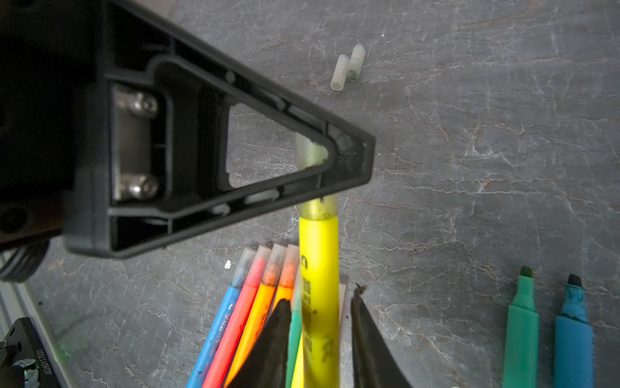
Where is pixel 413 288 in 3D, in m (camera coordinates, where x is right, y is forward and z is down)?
(0.076, 0.174, 0.076)

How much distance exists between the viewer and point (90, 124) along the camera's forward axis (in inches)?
2.49

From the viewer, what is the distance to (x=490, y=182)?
178 mm

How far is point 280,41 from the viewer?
32.3 centimetres

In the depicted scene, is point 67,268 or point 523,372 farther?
point 67,268

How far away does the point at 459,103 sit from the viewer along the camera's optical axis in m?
0.206

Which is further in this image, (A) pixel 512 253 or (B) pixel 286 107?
(A) pixel 512 253

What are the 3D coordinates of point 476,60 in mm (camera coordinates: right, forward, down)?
(154, 213, -114)

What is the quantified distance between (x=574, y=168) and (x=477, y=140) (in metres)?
0.065

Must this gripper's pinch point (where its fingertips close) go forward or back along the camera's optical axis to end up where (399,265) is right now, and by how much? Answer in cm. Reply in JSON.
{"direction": "forward", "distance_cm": 8.8}

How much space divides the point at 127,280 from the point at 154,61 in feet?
1.085

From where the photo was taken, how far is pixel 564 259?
0.492ft

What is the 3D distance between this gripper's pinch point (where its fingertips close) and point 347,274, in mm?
106

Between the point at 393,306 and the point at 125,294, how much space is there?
12.65 inches

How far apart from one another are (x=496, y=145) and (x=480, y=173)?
0.090ft

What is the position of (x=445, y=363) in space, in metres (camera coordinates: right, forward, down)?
(0.090, 0.154, 0.117)

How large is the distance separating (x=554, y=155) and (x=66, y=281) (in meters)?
0.596

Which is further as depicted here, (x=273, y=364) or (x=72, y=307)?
(x=72, y=307)

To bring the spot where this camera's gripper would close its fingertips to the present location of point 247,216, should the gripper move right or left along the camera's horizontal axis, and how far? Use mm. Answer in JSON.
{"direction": "left", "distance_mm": 23}

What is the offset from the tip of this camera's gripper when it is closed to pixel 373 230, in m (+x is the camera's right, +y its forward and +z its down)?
(0.051, 0.103, -0.013)

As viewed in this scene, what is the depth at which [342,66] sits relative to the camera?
0.251 meters

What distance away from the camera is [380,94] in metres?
0.238

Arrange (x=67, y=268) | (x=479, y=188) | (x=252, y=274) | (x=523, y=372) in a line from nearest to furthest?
1. (x=523, y=372)
2. (x=479, y=188)
3. (x=252, y=274)
4. (x=67, y=268)

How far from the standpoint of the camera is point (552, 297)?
147 millimetres

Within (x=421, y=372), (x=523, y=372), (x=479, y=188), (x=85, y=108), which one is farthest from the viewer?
(x=479, y=188)

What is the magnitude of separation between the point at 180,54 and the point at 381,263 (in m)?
0.183

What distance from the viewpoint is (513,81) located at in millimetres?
196
